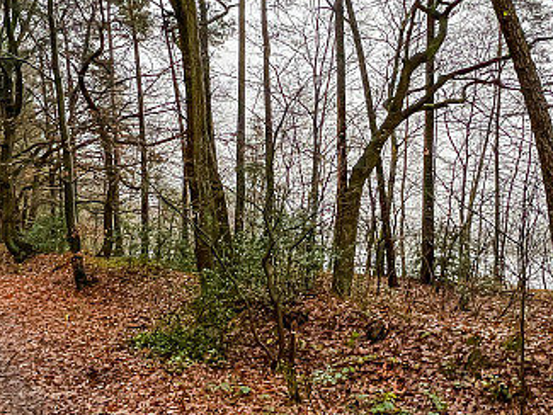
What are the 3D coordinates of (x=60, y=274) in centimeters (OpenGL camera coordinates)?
(-537, -169, -1284)

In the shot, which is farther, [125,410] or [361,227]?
[361,227]

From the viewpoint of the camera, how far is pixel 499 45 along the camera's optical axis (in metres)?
11.3

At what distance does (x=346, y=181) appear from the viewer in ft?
31.3

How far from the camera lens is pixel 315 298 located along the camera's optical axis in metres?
8.30

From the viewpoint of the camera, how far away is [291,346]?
19.5 feet

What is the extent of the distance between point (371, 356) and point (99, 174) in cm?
905

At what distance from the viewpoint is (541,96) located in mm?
6127

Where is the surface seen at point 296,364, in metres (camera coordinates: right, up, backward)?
(0.31, -2.05, -6.44)

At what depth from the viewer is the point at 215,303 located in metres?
7.30

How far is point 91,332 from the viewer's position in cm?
859

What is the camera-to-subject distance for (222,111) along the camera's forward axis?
15.5m

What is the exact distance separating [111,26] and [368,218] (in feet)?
30.7

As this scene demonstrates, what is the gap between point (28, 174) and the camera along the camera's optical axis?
46.8 ft

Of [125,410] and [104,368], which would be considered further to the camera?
[104,368]

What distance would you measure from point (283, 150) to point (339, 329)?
10.8 ft

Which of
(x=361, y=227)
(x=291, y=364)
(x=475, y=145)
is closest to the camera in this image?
(x=291, y=364)

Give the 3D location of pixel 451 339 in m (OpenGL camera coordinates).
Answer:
(2.35, -1.73, -6.35)

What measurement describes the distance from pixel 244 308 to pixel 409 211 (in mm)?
11506

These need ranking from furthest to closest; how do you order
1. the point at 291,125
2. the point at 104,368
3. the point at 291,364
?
the point at 291,125, the point at 104,368, the point at 291,364

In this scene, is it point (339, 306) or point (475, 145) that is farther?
point (475, 145)

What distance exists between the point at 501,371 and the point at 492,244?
147 inches

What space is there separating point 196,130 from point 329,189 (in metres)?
4.09
